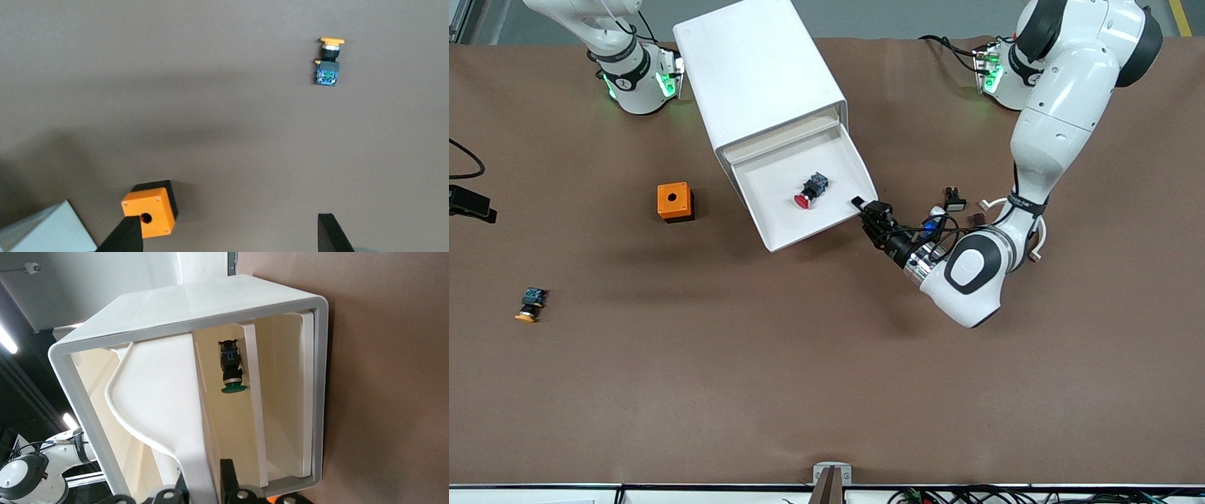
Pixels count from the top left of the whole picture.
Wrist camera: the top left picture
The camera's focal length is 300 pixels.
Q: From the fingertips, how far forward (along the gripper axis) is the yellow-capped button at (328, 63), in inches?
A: ~13.4 in
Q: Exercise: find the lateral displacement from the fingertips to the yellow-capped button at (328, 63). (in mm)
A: right 144 mm
